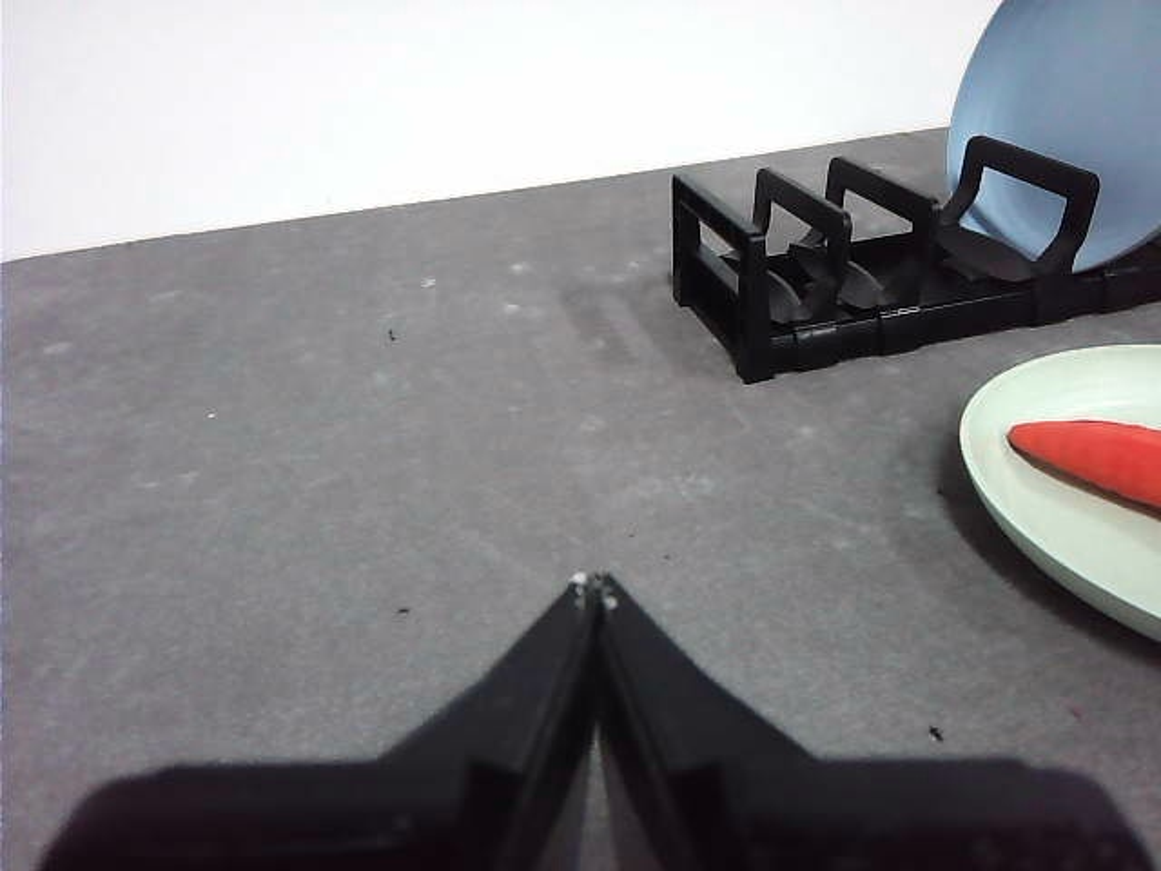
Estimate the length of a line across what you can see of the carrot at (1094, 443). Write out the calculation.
Physical size: about 2.6 cm
Edges: (1081, 482), (1103, 421)
Size in pixels = sqrt((1103 - 1081)^2 + (482 - 421)^2) = 65 px
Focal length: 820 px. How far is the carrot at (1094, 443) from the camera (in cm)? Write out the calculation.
Depth = focal length * physical size / size in pixels = 820 * 2.6 / 65 = 32.8 cm
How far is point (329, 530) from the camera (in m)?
0.35
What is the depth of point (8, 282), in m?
0.63
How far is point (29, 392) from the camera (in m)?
0.47
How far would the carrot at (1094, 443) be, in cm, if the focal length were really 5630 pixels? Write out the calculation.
Depth = focal length * physical size / size in pixels = 5630 * 2.6 / 65 = 225.2 cm
